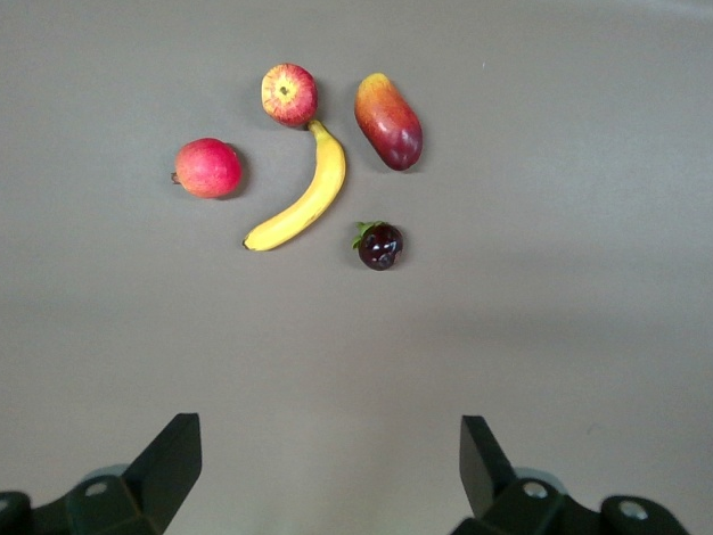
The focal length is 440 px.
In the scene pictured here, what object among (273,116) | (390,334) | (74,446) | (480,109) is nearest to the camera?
(273,116)

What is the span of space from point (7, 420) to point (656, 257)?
979mm

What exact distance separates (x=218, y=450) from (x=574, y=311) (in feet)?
1.839

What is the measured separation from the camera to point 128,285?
2.078 feet

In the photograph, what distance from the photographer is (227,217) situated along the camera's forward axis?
61.2 cm

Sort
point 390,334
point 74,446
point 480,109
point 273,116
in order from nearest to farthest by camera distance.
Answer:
1. point 273,116
2. point 480,109
3. point 390,334
4. point 74,446

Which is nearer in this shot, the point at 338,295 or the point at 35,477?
the point at 338,295

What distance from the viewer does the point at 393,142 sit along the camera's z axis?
536mm

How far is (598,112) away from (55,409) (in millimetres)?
886

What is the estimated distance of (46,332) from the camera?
0.650 meters

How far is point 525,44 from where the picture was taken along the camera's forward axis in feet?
1.836

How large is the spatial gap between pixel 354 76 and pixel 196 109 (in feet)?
0.710

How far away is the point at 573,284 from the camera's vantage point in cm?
60.1

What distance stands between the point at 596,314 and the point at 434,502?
14.43 inches

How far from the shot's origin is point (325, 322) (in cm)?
62.8

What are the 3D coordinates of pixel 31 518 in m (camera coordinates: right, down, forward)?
(-0.075, 0.058, 0.101)

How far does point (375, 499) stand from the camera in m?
0.668

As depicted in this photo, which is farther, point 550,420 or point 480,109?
point 550,420

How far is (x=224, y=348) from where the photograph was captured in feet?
2.104

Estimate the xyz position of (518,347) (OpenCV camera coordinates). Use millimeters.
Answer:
(229, 113, 619)

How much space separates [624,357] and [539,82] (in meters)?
0.395

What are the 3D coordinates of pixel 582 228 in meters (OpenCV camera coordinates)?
(0.304, -0.053, 0.589)

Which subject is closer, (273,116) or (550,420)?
(273,116)
